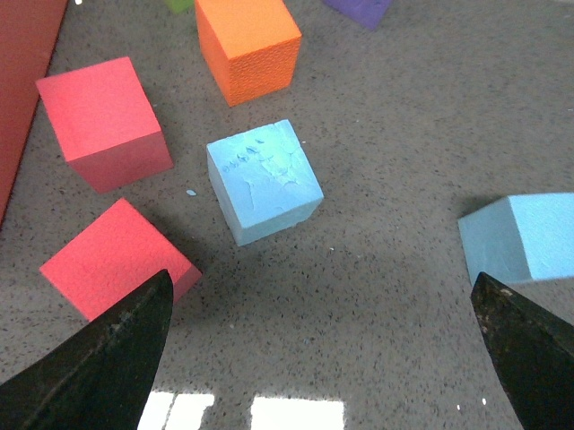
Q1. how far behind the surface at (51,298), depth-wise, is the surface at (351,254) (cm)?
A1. approx. 4.7 centimetres

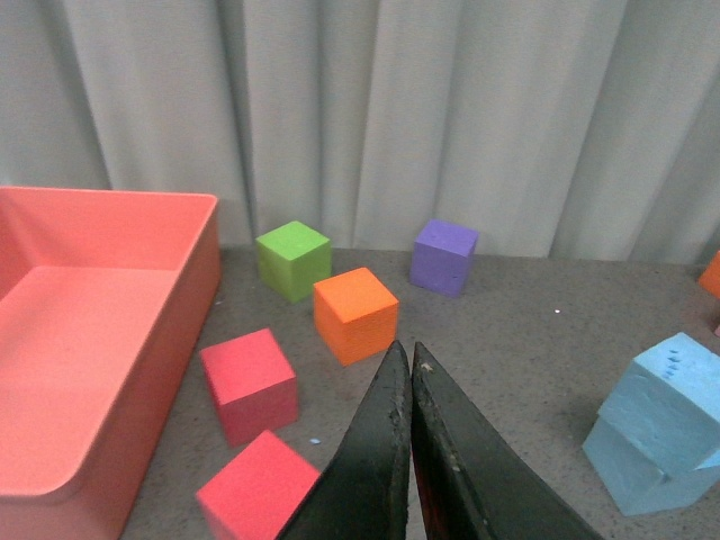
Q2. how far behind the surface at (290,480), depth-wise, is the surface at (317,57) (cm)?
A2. approx. 20.1 centimetres

